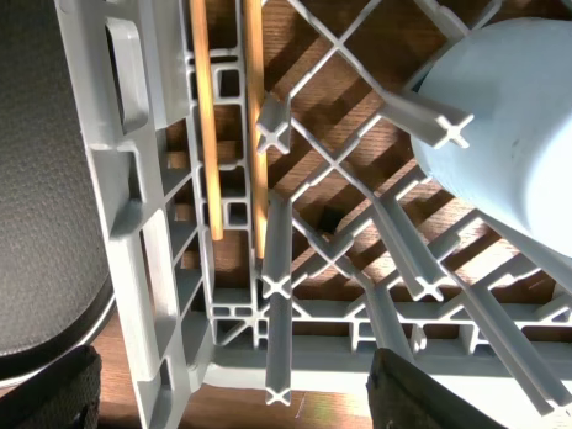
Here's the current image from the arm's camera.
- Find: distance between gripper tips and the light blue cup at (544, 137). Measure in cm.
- ~10 cm.
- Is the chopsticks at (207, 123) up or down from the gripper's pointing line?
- Up.
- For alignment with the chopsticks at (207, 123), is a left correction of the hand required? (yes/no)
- Yes.
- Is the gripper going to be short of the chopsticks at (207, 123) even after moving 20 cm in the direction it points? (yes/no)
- No.
